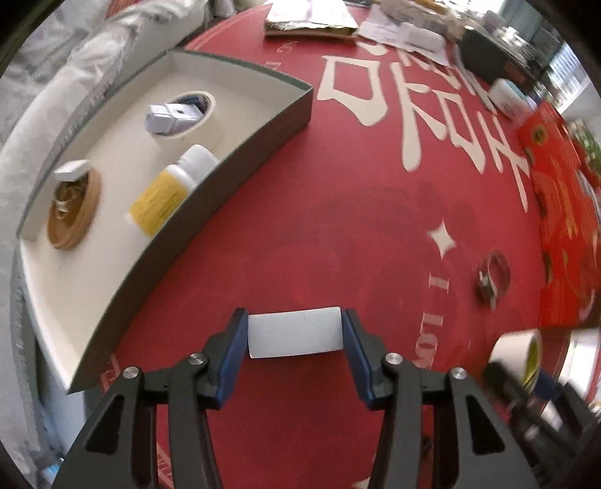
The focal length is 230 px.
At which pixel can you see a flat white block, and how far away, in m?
(295, 335), 0.111 m

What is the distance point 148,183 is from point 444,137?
248mm

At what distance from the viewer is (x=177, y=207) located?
0.102 metres

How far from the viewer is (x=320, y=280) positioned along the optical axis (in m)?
0.129

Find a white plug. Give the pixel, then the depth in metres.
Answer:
(176,116), 0.110 metres

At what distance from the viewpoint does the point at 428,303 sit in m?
0.126

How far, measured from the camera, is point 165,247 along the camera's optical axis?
0.111 meters

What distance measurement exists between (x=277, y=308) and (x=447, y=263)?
4.54 inches

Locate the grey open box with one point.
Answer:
(262, 124)

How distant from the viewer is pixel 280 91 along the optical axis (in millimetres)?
145

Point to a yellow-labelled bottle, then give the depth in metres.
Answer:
(169, 192), 0.102 metres

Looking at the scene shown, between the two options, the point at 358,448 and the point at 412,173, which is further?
the point at 412,173

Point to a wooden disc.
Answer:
(73, 214)

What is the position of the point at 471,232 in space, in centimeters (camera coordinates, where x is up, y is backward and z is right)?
(1.8, -13.6, 13.3)

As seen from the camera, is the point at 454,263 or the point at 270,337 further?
the point at 454,263

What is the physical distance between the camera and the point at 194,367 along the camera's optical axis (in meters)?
0.068

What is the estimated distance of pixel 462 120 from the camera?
0.534 ft

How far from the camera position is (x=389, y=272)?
13.0 centimetres

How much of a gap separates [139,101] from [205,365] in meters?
0.264

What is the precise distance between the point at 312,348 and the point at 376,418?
6.8 cm

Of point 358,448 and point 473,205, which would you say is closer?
point 358,448

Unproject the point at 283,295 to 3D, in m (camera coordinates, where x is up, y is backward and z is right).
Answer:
(-0.022, -0.127, -0.006)
